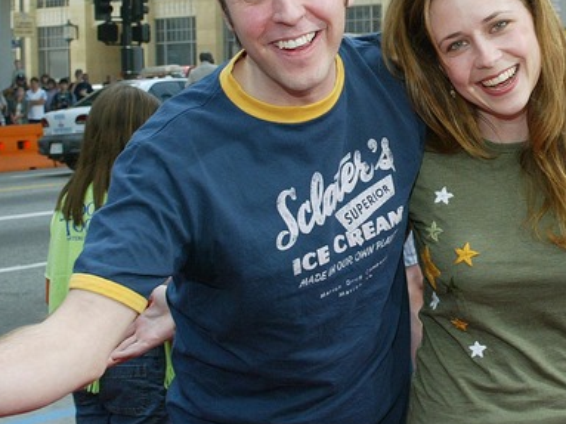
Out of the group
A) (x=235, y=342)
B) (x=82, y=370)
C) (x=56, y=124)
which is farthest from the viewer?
(x=56, y=124)

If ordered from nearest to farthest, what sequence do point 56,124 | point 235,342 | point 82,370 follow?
1. point 82,370
2. point 235,342
3. point 56,124

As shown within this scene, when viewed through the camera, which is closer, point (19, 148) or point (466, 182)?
point (466, 182)

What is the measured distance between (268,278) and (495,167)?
583 millimetres

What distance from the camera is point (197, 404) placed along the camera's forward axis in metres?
2.59

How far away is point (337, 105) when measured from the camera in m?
2.53

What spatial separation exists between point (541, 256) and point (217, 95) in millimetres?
747

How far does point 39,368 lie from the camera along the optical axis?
6.64 ft

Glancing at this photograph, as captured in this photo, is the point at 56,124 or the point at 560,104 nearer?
the point at 560,104

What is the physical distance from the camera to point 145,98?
4843 mm

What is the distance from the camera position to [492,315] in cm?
252

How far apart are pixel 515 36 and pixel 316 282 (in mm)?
700

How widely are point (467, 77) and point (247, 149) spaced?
1.76 feet

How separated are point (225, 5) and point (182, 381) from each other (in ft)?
2.68

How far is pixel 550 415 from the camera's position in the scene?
2.48 m

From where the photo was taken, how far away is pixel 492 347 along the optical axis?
2.52 m

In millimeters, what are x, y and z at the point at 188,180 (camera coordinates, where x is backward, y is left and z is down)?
(-2332, 181, -60)

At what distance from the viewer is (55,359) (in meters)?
2.06

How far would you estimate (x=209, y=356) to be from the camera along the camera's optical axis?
2528mm

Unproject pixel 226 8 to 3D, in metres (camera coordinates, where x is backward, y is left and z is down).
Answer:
(-2.57, 0.12, -0.43)

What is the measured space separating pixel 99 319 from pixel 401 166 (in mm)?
766

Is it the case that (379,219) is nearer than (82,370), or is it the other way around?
(82,370)

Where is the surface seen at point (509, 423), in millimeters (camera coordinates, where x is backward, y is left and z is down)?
(-2476, -464, 434)
